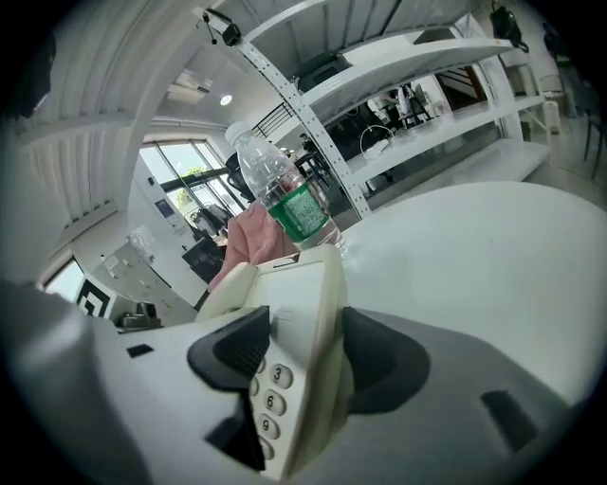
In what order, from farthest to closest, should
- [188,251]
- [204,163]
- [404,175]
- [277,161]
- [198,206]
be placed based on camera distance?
[204,163]
[198,206]
[188,251]
[404,175]
[277,161]

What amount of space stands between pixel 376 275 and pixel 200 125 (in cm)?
751.3

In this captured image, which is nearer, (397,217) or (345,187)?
(397,217)

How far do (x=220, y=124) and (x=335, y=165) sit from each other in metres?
7.765

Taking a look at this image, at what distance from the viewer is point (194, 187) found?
12.976 feet

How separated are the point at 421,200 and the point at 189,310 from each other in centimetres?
299.7

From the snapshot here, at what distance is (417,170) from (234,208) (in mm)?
5632

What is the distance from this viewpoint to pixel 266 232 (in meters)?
0.867

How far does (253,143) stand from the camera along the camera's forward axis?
14.3cm

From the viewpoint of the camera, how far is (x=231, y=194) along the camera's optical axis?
5.312 metres

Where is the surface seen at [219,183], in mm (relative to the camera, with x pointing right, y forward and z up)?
(-3401, 5004, 2129)

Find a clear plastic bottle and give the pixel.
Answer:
(284, 205)

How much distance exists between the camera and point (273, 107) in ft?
16.511

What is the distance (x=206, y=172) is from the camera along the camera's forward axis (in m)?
4.452

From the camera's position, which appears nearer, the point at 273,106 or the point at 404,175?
the point at 404,175

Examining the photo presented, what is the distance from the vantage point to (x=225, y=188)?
5.132m

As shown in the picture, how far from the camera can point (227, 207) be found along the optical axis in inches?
191.09

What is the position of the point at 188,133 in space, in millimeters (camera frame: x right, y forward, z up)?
(-4488, 3821, 3994)
